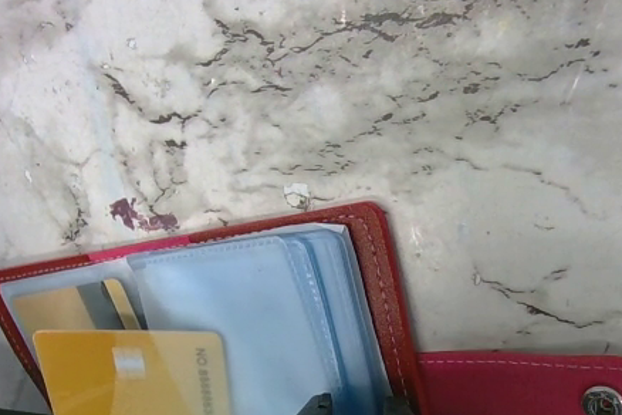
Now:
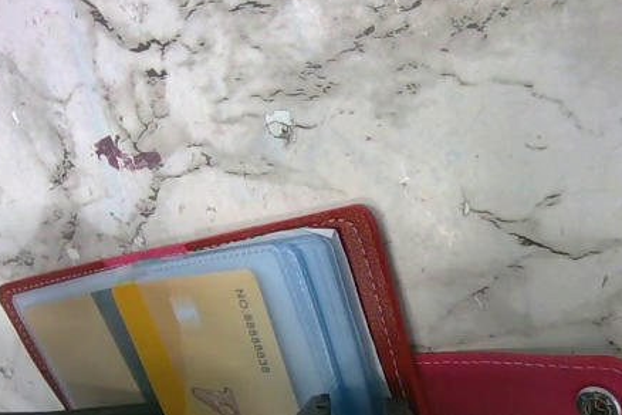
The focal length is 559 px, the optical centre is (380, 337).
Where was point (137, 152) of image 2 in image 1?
[153, 214]
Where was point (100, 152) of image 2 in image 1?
[115, 213]
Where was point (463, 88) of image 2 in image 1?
[476, 172]
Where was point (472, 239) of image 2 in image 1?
[482, 306]
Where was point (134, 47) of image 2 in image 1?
[154, 119]
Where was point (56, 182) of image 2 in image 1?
[68, 238]
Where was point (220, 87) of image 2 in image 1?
[240, 159]
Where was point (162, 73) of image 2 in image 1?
[182, 143]
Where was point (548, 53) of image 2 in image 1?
[556, 145]
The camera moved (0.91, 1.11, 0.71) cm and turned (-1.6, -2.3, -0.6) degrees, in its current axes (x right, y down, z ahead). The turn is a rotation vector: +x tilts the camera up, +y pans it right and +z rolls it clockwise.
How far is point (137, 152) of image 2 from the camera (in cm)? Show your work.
Same point in image 1: (153, 214)
Lens distortion: small
Without the rotation = (153, 214) rotated by (1.6, 2.3, 0.6) degrees = (179, 197)
Disparity in y = 197 - 152 = 45 px
Pixels from centre = 197 - 337 = -140 px
Depth = (focal length * move down - pixels from centre * move ahead) / disparity = (559 * 1.11 - (-140) * 0.71) / 45 = (620.49 - (-99.4)) / 45 = 719.89 / 45 = 16.0 cm
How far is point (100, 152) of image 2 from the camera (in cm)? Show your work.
Same point in image 1: (115, 213)
Lens distortion: small
Without the rotation = (115, 213) rotated by (1.6, 2.3, 0.6) degrees = (142, 196)
Disparity in y = 196 - 152 = 44 px
Pixels from centre = 196 - 337 = -141 px
Depth = (focal length * move down - pixels from centre * move ahead) / disparity = (559 * 1.11 - (-141) * 0.71) / 44 = (620.49 - (-100.11)) / 44 = 720.6 / 44 = 16.4 cm
